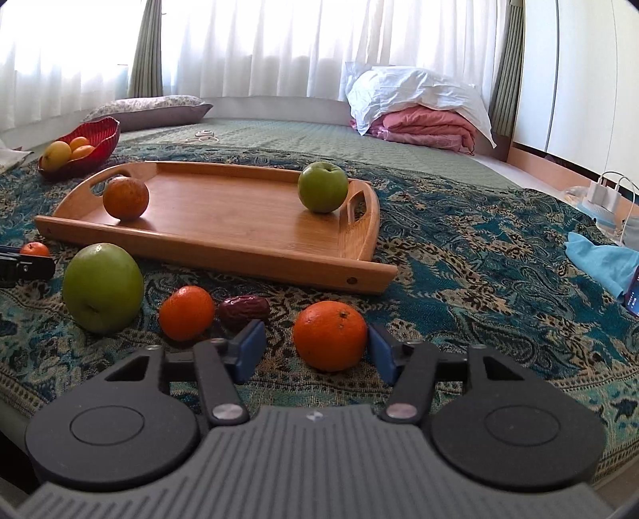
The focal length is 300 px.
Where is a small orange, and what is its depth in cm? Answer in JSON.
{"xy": [329, 330], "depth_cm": 14.3}
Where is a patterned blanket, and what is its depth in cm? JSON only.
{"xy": [487, 272], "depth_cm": 26.9}
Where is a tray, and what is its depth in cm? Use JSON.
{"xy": [231, 218], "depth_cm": 29.8}
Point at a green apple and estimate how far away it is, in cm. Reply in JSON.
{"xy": [103, 283], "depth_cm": 13.7}
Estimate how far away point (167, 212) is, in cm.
29.7
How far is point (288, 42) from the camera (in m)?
1.382
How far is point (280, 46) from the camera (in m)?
1.397
